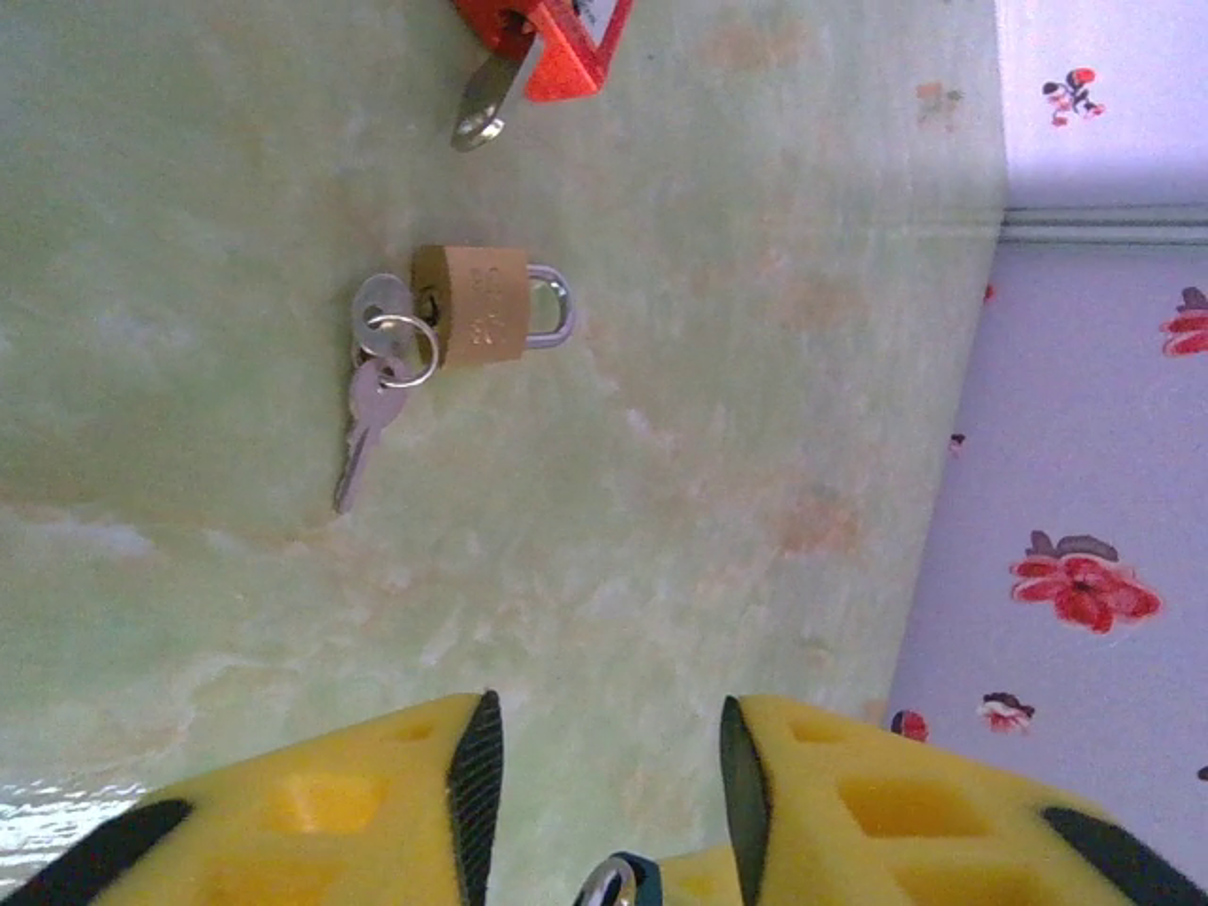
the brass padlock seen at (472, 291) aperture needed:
24 mm
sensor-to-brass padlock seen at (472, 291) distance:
151 mm
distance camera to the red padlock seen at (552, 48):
149 mm
